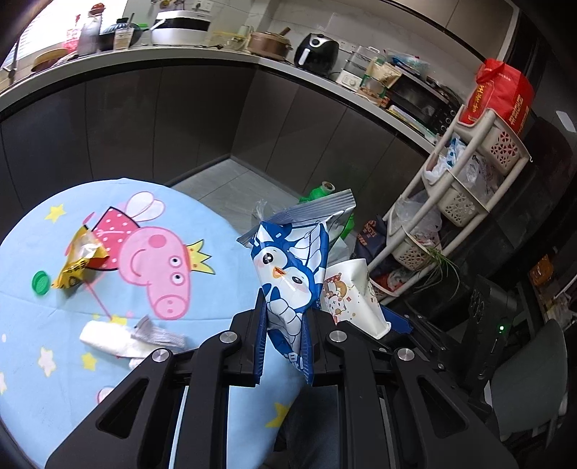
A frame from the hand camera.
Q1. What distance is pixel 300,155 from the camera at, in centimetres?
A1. 130.9 centimetres

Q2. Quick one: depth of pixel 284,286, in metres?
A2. 0.111 metres

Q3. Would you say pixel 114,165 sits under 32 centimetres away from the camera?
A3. No

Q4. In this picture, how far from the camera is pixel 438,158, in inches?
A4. 28.6 inches

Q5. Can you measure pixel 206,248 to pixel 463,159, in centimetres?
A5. 76.4 centimetres

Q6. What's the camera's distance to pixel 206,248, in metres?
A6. 0.326 metres

